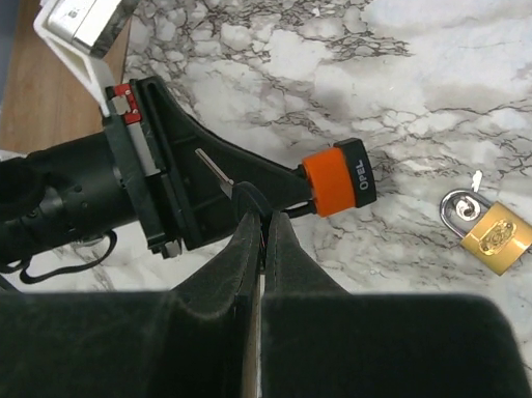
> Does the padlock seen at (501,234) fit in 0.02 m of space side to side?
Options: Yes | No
No
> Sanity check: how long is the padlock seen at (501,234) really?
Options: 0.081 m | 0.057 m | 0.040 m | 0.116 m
0.057 m
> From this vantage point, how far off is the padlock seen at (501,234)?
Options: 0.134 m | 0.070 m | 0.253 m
0.253 m
